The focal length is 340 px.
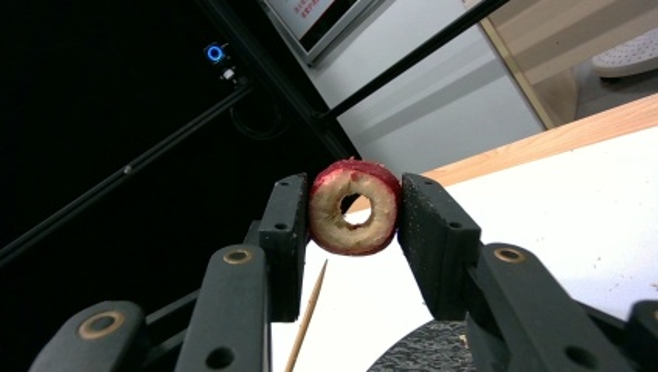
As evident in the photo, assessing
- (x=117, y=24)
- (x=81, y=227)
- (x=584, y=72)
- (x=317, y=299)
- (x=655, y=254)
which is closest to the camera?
(x=655, y=254)

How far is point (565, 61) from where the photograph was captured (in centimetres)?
126.2

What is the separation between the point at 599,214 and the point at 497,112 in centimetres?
136.5

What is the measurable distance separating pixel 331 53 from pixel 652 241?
1615 mm

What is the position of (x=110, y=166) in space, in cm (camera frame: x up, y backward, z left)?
(6.6, -116.6, 75.6)

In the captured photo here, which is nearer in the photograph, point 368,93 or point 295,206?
point 295,206

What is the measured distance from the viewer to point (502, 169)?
39.3 centimetres

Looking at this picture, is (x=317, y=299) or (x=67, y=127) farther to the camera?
(x=67, y=127)

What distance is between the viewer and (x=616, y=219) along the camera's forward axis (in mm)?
227

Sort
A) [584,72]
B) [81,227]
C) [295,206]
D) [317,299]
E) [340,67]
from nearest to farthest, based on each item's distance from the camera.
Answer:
[295,206]
[317,299]
[81,227]
[340,67]
[584,72]

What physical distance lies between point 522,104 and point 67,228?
1723 millimetres

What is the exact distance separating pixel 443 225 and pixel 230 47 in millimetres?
1639

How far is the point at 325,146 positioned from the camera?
160.6 cm

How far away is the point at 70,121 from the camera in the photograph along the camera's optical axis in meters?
1.126

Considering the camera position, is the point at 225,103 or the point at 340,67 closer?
the point at 225,103

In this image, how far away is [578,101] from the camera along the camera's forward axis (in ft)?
5.528

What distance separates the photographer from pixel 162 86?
4.382ft

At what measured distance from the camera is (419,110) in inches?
63.68

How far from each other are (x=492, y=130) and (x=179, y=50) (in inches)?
55.25

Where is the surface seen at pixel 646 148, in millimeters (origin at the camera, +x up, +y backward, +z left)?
(29, -258, -245)

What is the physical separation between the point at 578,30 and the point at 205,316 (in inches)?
62.00

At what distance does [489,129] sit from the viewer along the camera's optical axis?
1505 mm

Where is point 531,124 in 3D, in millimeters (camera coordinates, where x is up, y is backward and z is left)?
(256, -1413, -858)
